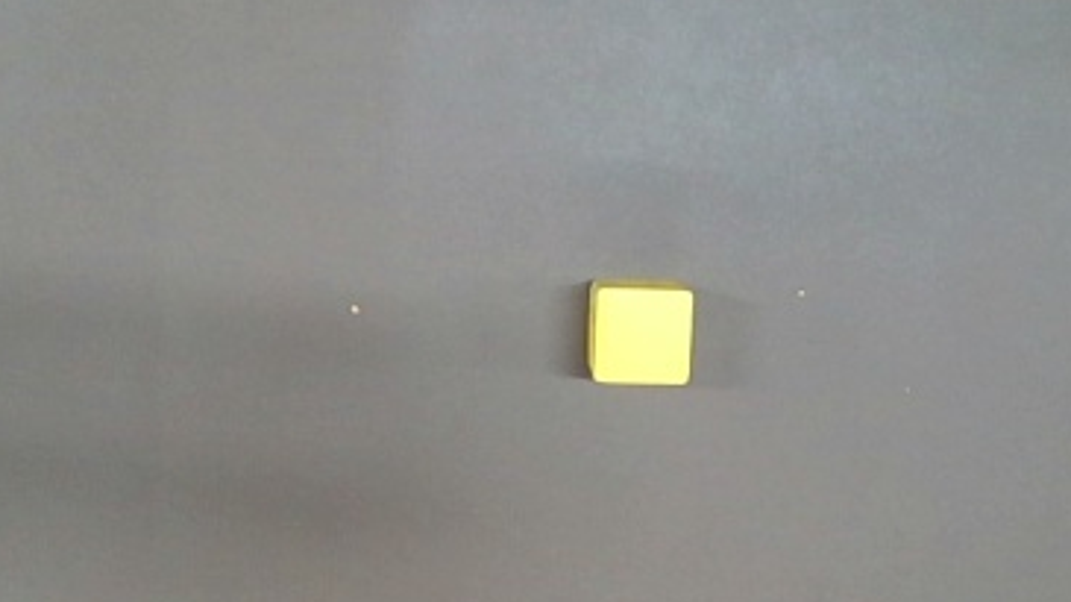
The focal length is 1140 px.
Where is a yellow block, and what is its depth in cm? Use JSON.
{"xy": [638, 318], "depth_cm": 57.4}
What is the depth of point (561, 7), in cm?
59.1
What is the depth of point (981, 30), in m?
0.585
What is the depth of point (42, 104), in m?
0.613
